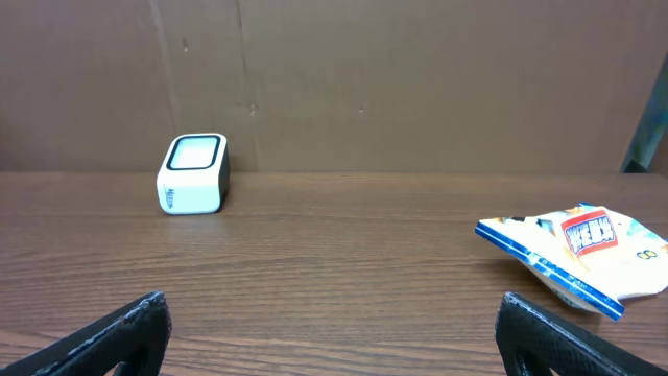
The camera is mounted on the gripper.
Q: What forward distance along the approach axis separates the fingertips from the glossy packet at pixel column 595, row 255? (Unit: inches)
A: 8.8
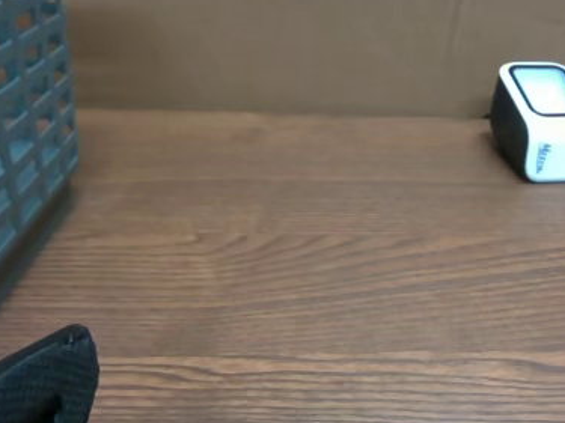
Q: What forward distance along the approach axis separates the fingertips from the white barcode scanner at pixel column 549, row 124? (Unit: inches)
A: 15.0
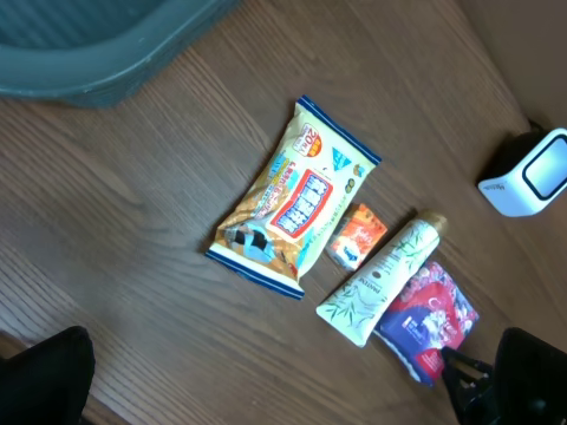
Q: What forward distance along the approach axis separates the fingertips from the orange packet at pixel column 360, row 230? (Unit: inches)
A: 14.4
